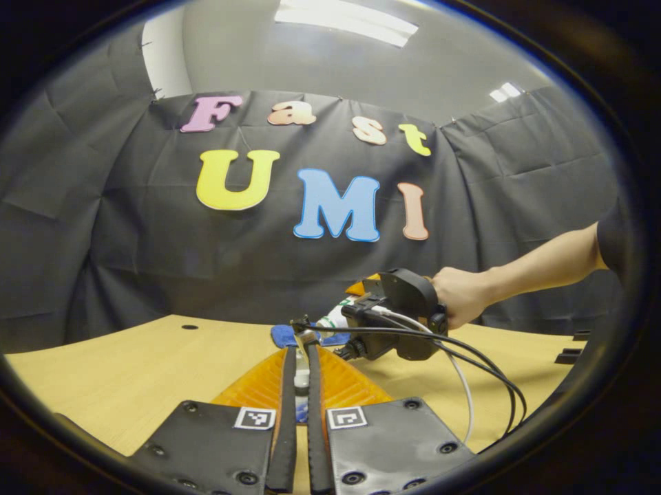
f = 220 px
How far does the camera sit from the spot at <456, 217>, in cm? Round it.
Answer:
103 cm
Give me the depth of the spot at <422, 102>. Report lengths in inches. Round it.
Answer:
51 in
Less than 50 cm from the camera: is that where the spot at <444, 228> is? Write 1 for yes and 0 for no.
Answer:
0
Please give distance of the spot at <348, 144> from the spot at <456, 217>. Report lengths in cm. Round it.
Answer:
70 cm
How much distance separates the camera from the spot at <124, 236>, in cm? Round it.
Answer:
62 cm
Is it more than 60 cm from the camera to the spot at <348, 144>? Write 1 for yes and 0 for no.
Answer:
1
